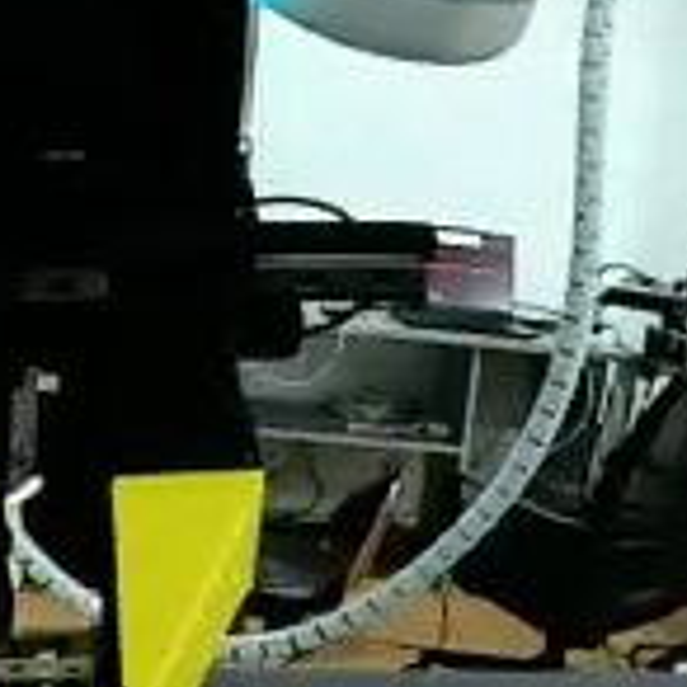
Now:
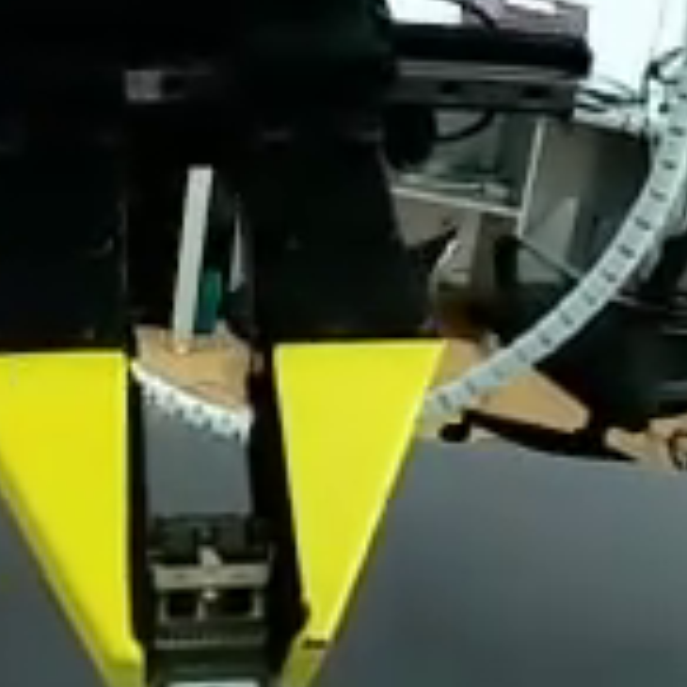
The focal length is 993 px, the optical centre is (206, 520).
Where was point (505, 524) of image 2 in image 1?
out of view
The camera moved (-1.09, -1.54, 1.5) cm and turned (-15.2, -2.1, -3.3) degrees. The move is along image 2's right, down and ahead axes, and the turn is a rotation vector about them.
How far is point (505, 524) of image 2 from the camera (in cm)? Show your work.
Same point in image 1: out of view, so can't triangulate
Depth: about 55.0 cm
